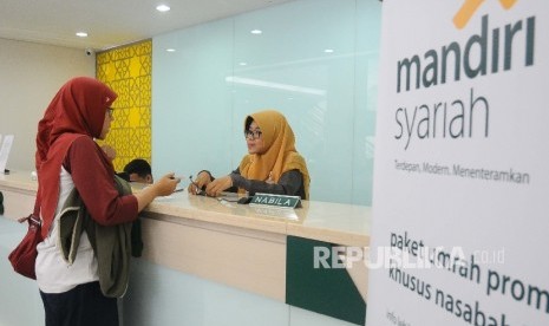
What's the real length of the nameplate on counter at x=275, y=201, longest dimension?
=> Approx. 20.7 cm.
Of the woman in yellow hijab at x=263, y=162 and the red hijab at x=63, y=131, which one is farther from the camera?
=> The woman in yellow hijab.
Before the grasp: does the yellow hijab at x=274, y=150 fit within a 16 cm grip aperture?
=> No.
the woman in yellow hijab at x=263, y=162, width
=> Approx. 47.0 cm.
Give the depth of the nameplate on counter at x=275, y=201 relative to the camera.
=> Approx. 302.1 cm.
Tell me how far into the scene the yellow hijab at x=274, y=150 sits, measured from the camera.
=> Approx. 405.7 cm.
